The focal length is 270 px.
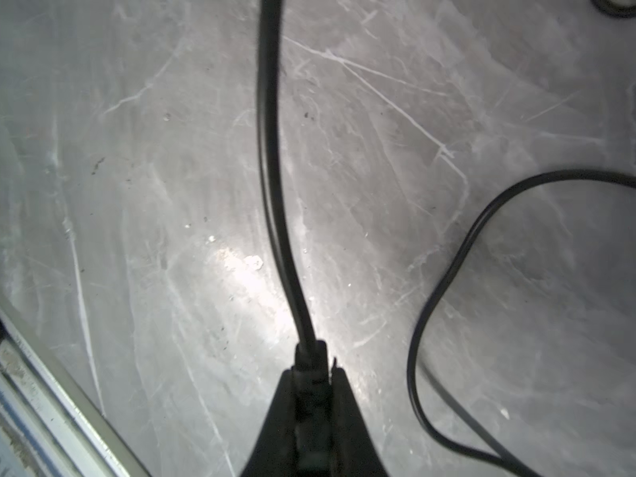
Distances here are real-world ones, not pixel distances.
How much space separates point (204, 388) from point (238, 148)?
171mm

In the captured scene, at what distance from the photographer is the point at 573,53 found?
0.475 ft

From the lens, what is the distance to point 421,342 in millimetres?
171

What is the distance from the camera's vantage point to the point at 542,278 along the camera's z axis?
6.14 inches

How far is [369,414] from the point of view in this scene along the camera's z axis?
0.593 ft

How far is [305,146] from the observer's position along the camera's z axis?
17.5cm

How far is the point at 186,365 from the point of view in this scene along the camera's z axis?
20.5 centimetres

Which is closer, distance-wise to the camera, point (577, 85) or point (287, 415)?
point (287, 415)

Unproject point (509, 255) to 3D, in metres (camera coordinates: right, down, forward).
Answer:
(0.108, 0.009, 0.158)

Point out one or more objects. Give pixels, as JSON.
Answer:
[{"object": "cord", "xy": [271, 164]}]

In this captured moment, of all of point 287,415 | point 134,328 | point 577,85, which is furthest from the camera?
point 134,328

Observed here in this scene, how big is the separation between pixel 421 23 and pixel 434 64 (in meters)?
0.024

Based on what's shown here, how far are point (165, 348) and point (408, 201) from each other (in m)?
0.208

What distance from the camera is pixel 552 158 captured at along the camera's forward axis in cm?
15.0

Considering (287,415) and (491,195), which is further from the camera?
(491,195)

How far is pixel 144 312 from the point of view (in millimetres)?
210

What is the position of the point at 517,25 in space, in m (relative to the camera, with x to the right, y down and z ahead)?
(0.108, -0.108, 0.148)

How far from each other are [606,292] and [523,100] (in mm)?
106
